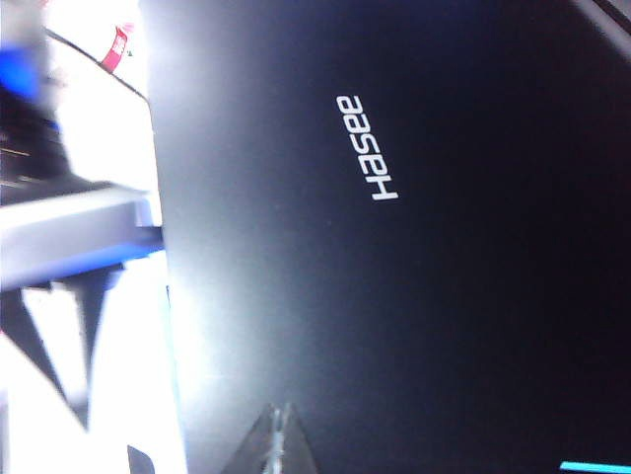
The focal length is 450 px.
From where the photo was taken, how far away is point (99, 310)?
0.715 feet

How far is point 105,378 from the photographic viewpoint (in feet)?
1.454

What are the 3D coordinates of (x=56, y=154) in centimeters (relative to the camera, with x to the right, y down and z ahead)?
(-13.4, -4.1, 22.8)

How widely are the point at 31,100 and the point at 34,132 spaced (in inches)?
0.62

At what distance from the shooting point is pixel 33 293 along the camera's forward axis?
200 millimetres

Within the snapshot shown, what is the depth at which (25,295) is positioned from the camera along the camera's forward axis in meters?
0.198

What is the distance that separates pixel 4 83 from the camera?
203mm

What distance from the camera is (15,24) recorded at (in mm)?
181

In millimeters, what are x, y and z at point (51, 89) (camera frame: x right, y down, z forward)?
(-137, -74, 228)

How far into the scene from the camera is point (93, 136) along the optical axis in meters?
0.513

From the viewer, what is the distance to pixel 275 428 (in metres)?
0.087

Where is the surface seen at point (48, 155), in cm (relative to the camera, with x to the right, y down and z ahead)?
(-13.6, -4.0, 22.5)

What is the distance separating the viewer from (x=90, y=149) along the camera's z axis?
20.11 inches
